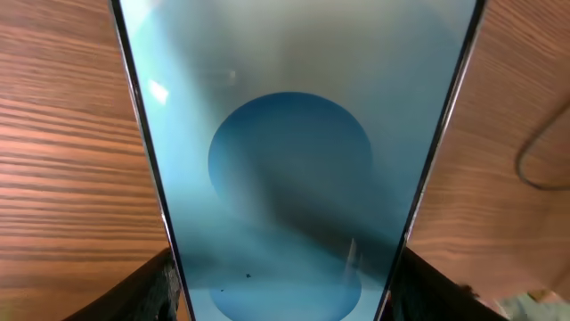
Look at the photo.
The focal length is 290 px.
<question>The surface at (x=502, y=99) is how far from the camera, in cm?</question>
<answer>about 26.4 cm</answer>
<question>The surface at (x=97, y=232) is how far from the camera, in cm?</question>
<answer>about 19.5 cm</answer>
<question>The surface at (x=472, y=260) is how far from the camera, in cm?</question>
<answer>about 44.2 cm</answer>
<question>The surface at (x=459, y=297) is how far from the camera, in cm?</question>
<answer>about 6.2 cm</answer>
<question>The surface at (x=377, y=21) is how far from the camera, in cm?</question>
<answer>about 5.7 cm</answer>
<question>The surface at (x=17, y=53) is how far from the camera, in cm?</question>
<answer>about 13.2 cm</answer>
